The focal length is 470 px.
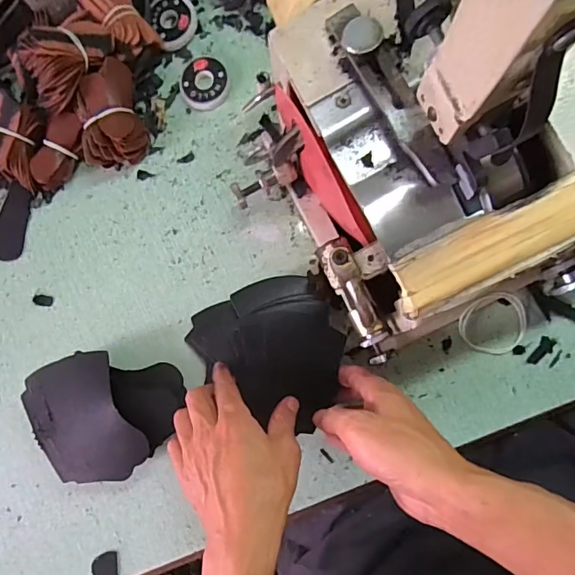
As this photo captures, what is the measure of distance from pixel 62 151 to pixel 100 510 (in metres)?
0.36

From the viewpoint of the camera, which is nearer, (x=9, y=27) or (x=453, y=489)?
(x=453, y=489)

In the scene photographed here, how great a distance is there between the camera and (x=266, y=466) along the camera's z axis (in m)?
0.32

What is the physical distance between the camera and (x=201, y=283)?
1.507ft

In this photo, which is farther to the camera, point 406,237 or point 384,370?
point 384,370

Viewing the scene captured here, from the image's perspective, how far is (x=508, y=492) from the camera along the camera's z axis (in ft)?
0.91

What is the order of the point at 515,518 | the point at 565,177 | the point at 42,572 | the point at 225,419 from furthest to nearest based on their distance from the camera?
1. the point at 42,572
2. the point at 225,419
3. the point at 565,177
4. the point at 515,518

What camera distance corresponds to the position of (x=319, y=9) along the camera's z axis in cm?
33.2

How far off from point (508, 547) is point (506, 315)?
21.6 centimetres

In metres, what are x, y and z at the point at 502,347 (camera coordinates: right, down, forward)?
(0.191, 0.056, 0.436)

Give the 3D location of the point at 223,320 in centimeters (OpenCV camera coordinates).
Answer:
(-6.1, 3.2, 43.2)

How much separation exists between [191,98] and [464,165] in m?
0.29

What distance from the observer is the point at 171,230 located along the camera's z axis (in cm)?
46.7

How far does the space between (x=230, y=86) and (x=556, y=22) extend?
1.106 feet

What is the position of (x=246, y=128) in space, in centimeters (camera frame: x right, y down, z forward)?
(-4.3, -15.1, 47.4)

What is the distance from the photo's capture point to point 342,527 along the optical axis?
432 millimetres

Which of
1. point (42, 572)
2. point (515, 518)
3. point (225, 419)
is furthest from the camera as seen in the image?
point (42, 572)

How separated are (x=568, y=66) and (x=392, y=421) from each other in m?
0.24

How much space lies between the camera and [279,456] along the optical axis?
33.1 cm

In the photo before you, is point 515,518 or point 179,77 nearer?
point 515,518

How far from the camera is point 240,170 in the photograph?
18.54 inches

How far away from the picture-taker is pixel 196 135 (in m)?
0.48

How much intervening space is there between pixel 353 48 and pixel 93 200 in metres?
0.29
